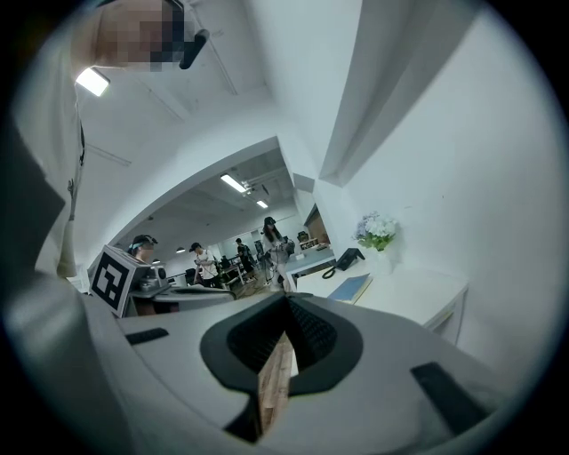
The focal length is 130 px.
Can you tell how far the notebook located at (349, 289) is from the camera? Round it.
I'd estimate 54 centimetres.

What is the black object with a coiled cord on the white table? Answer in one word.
Telephone

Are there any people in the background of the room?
Yes, there are several people in the background.

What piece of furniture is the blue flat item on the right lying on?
A white table

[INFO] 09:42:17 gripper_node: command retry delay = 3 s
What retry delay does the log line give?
3 s

